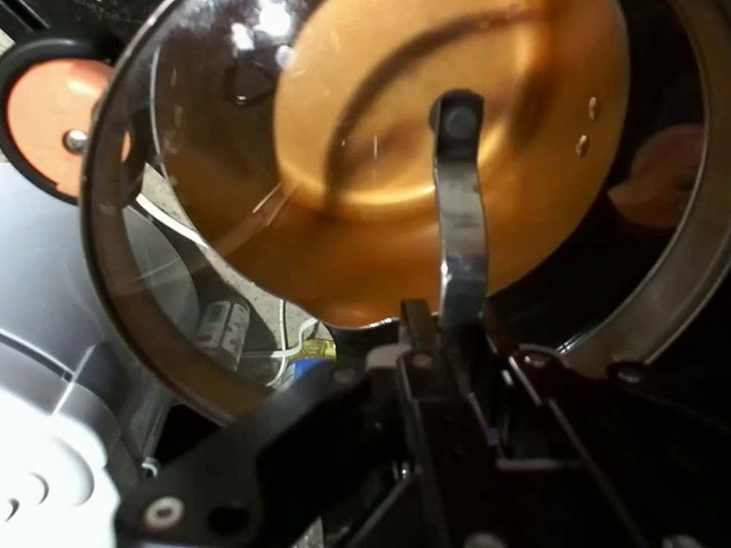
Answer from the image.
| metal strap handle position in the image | 461,228 |
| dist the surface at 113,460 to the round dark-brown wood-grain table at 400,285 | Not visible |
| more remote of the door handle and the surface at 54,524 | Not in the image |
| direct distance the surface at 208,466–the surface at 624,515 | 6.3 centimeters |
